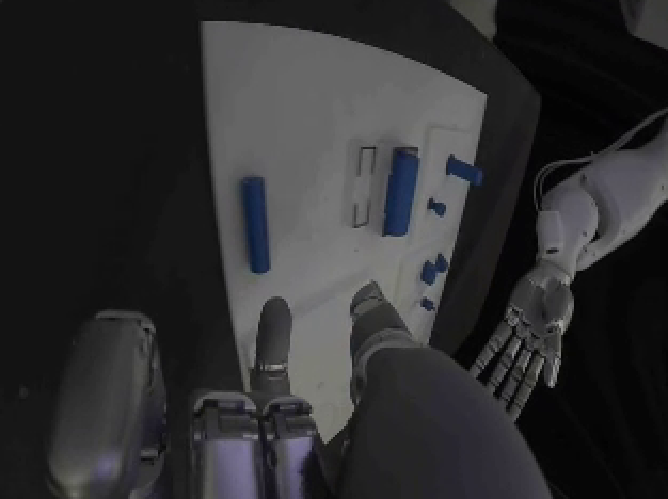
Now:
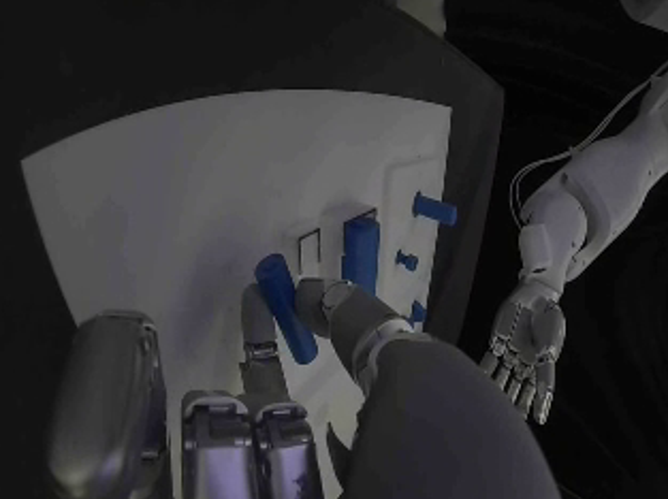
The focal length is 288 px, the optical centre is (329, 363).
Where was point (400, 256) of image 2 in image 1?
[431, 203]
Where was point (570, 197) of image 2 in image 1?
[587, 194]
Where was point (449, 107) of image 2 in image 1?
[485, 94]
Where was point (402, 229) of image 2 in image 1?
[436, 180]
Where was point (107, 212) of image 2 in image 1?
[242, 77]
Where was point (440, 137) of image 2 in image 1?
[476, 116]
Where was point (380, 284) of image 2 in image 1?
[413, 222]
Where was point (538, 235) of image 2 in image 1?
[553, 219]
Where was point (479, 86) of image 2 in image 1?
[515, 84]
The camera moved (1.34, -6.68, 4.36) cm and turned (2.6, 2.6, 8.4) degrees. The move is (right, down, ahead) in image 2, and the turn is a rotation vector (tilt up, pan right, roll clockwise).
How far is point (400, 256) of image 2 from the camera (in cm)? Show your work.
Same point in image 1: (431, 203)
Lens distortion: too large to triangulate
Depth by eye ~ 27.2 cm
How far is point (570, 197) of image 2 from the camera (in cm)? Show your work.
Same point in image 1: (587, 194)
Lens distortion: too large to triangulate
Depth by eye ~ 30.2 cm
